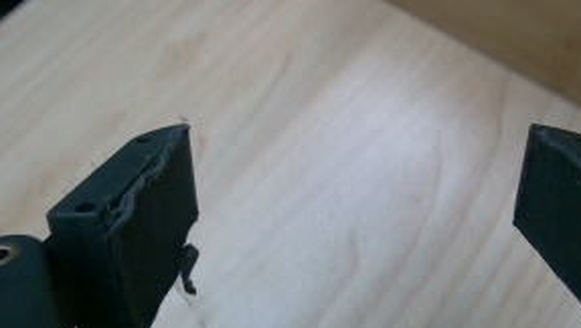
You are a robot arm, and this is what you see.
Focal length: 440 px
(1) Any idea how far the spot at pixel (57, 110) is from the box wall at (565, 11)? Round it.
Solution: 28 centimeters
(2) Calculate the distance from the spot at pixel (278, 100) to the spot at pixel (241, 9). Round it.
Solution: 8 centimeters
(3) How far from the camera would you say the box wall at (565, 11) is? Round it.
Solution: 14 centimeters
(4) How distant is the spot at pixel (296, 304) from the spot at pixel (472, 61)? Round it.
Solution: 13 centimeters
